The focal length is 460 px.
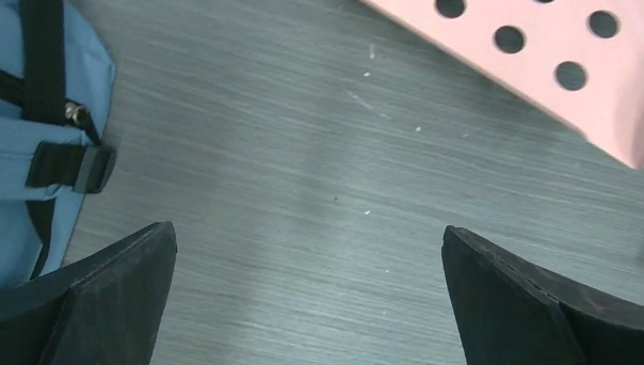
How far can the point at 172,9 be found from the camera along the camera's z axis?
0.329 metres

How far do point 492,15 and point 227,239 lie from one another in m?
0.232

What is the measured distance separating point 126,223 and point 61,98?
0.097 meters

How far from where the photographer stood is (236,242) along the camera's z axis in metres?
0.330

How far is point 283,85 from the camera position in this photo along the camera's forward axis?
0.336 m

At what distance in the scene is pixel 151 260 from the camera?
5.02 inches

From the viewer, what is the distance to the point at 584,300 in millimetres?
84

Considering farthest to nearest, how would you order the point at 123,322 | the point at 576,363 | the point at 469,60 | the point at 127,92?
1. the point at 127,92
2. the point at 469,60
3. the point at 123,322
4. the point at 576,363

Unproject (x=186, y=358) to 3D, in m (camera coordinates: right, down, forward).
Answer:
(-0.096, 0.124, 0.324)

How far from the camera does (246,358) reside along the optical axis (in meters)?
0.328

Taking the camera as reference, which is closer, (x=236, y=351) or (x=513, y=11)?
(x=513, y=11)

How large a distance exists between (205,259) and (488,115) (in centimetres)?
23.7

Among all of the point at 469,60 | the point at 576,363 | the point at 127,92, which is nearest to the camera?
the point at 576,363

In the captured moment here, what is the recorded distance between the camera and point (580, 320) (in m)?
0.074

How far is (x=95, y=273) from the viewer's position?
0.098 m

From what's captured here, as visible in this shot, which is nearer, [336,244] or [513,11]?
[513,11]

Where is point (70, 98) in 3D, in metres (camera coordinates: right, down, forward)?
(-0.156, -0.052, 0.280)

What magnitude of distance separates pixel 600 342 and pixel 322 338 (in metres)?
0.284

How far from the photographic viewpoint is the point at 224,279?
1.076 ft

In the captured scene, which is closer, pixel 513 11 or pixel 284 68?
pixel 513 11

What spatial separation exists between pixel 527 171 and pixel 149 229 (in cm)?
30.3

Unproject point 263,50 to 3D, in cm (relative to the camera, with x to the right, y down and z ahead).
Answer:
(-4.3, -9.6, 33.5)

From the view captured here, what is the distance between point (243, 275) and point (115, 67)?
6.85 inches
